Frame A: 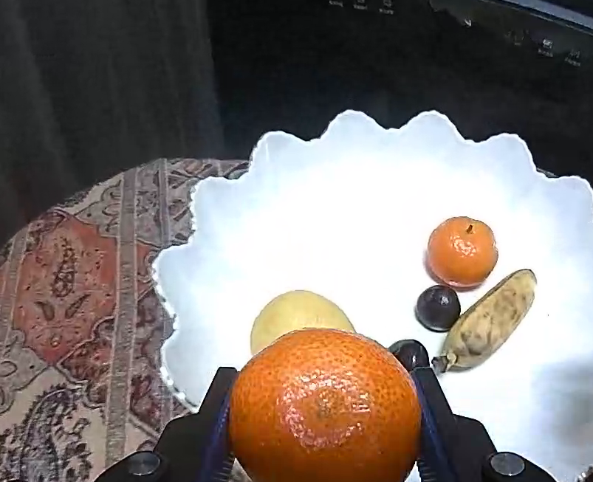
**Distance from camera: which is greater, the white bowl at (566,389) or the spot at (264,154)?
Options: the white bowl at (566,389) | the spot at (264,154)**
the spot at (264,154)

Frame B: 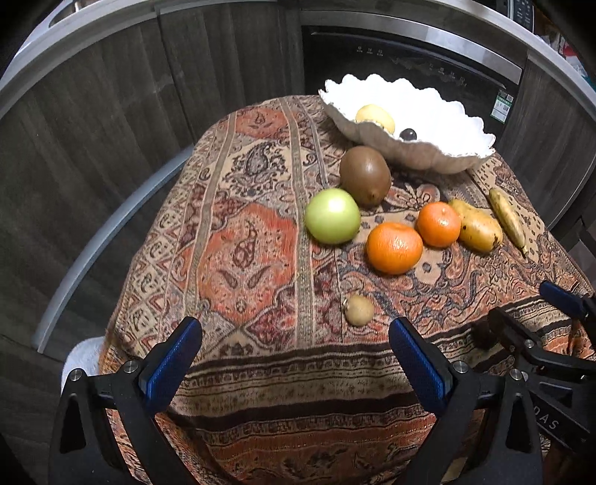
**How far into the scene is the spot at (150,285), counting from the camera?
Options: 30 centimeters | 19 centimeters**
19 centimeters

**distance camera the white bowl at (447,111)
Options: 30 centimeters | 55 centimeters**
30 centimeters

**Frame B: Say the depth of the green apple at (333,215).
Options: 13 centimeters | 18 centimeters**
18 centimeters

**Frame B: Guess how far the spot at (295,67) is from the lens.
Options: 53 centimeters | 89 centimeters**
53 centimeters

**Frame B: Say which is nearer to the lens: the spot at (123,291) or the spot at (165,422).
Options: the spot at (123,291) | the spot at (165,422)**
the spot at (165,422)

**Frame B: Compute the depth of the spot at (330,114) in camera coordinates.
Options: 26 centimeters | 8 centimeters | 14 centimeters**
26 centimeters

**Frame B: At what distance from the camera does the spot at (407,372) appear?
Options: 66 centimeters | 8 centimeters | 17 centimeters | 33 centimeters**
8 centimeters

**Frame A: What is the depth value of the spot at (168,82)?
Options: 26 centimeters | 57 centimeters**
57 centimeters

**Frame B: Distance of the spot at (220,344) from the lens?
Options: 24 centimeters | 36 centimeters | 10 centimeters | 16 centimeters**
16 centimeters

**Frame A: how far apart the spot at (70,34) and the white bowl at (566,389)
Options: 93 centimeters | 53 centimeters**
53 centimeters

